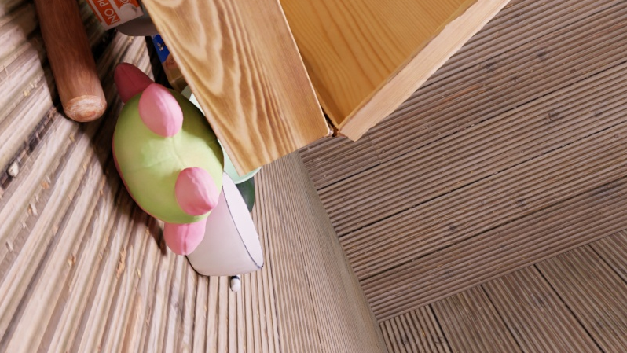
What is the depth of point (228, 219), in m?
0.753
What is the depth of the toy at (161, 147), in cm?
68.7
